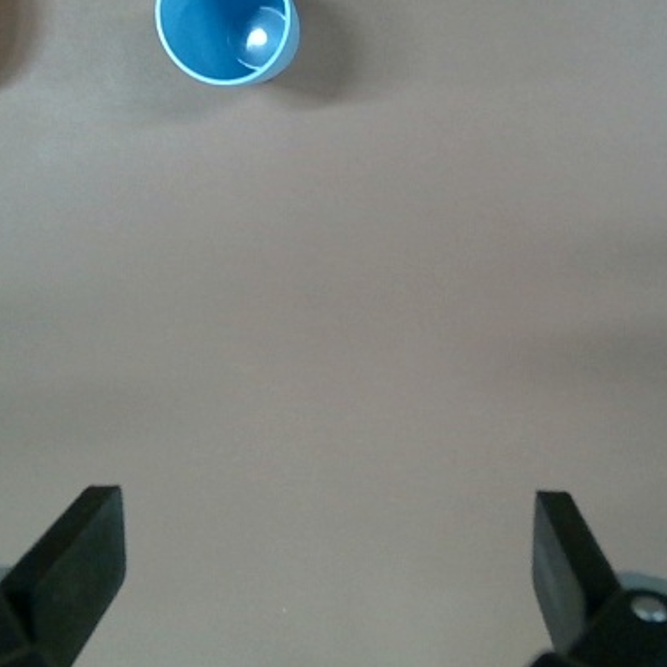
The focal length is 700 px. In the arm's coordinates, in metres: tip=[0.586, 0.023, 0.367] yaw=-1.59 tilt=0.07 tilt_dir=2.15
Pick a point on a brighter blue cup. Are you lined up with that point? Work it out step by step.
Brighter blue cup: at (226, 11)
Where the gripper would land: (388, 257)
Error right in the image ≈ -0.108 m
Error up in the image ≈ 0.176 m
Image right, in the arm's axes = (cos(yaw), sin(yaw)) = (cos(-1.59), sin(-1.59)) = (-0.019, -1.000)
Image up, in the arm's axes = (-sin(yaw), cos(yaw)) = (1.000, -0.019)
Move = error right × image right + error up × image up = -0.108 × (-0.019, -1.000) + 0.176 × (1.000, -0.019) = (0.178, 0.105) m
Goal = tip + move = (0.586, 0.023) + (0.178, 0.105) = (0.764, 0.128) m
Distance to move = √(0.178² + 0.105²) = 0.207 m
Lined up (within 0.02 m)? 0.207 ≥ 0.02, so no
